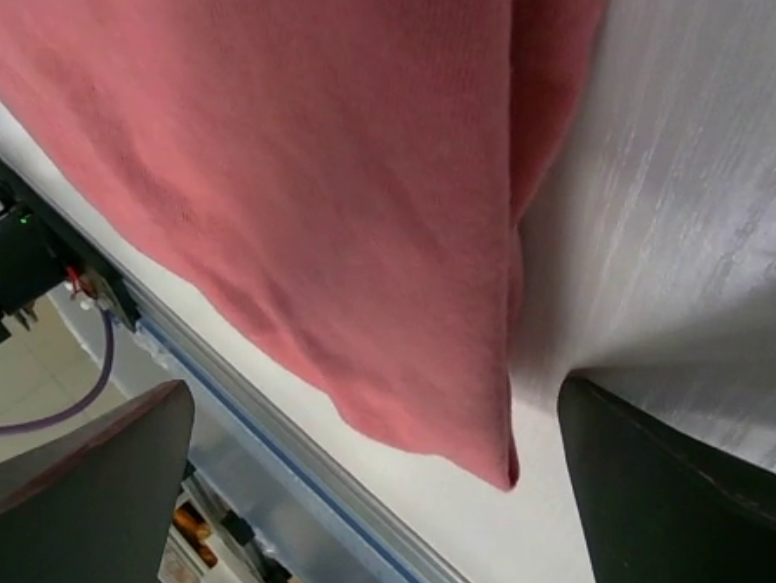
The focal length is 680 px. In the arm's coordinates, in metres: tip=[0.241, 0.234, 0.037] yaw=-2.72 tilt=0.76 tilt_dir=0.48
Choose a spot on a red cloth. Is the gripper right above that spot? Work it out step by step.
Red cloth: pixel (310, 91)
Where the gripper would land: (377, 384)
Offset right in the image: about -0.014 m
Offset up in the image: about 0.069 m
Image right, in the arm's axes = (cos(yaw), sin(yaw)) = (cos(-2.72), sin(-2.72)) = (-0.912, -0.409)
Image up, in the arm's axes = (-sin(yaw), cos(yaw)) = (0.409, -0.912)
Move = offset right * image right + offset up * image up = -0.014 * (-0.912, -0.409) + 0.069 * (0.409, -0.912) = (0.041, -0.057) m
Goal = tip + move = (0.241, 0.234) + (0.041, -0.057) = (0.282, 0.177) m
Length of the move = sqrt(0.041^2 + (-0.057)^2) = 0.070 m
Lined up (within 0.02 m)? 0.070 >= 0.02, so no
